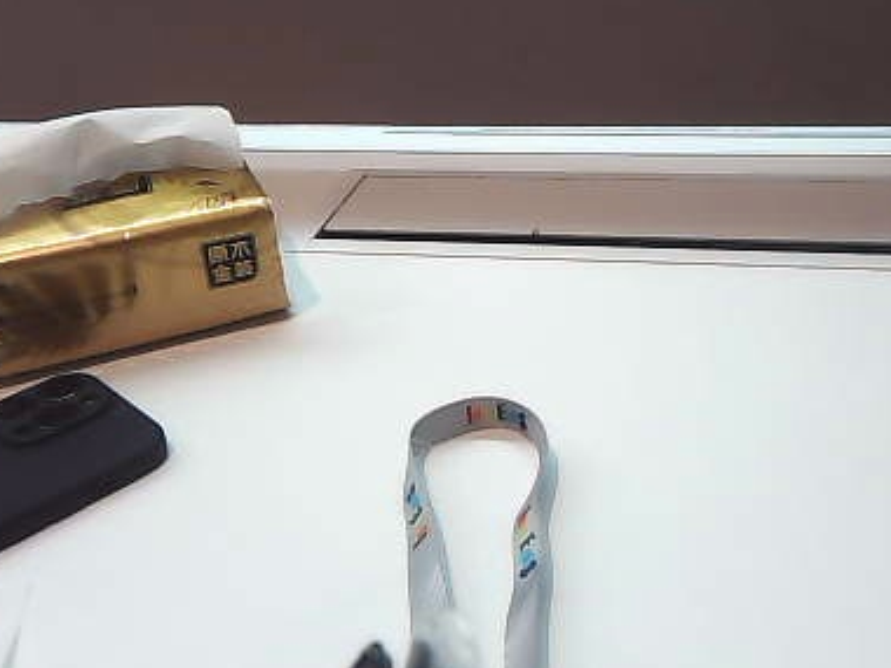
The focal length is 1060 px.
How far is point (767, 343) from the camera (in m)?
0.458
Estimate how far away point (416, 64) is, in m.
0.659
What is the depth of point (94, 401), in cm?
42.5
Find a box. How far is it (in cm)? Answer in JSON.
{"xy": [148, 256], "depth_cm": 46.5}
